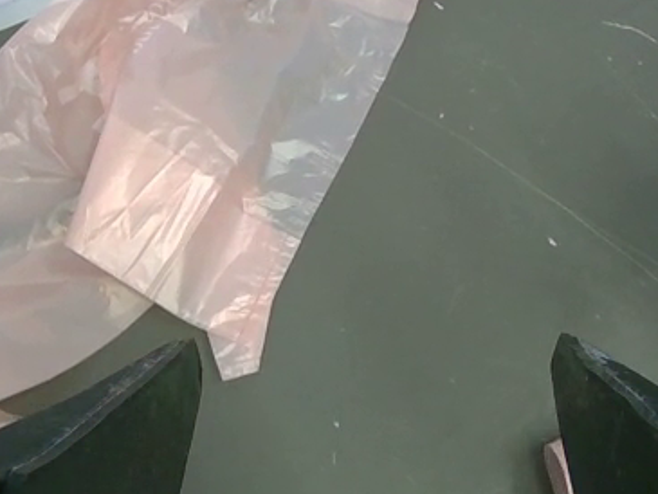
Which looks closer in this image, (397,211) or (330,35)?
(397,211)

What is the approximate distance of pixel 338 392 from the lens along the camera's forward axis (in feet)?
1.239

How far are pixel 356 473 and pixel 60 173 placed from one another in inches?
9.33

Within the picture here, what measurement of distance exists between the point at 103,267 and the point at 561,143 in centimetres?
28.6

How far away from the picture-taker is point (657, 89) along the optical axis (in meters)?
0.465

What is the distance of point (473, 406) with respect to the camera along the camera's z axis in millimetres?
377

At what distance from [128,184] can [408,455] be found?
0.666ft

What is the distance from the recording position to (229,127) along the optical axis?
40.6 cm

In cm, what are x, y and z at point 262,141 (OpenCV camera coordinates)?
(-3.9, -6.2, 41.9)

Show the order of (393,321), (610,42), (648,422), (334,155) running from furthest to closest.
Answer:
(610,42), (334,155), (393,321), (648,422)

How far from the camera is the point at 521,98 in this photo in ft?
1.503

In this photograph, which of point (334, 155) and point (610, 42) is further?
point (610, 42)

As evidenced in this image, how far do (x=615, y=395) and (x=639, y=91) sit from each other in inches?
16.29

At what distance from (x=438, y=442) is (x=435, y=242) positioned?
0.381ft

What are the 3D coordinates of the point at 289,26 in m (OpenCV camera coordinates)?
(-0.025, -0.142, 0.459)

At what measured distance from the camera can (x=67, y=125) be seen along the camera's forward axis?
1.385ft

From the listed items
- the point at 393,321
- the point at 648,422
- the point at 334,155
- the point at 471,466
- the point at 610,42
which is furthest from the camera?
the point at 610,42

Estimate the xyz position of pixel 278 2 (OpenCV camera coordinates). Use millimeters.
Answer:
(-32, -158, 462)

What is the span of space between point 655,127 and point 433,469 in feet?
0.881

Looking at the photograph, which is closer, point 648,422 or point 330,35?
point 648,422

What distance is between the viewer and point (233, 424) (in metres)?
0.370

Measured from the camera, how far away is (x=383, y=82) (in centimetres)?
45.9

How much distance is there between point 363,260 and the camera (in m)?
0.409
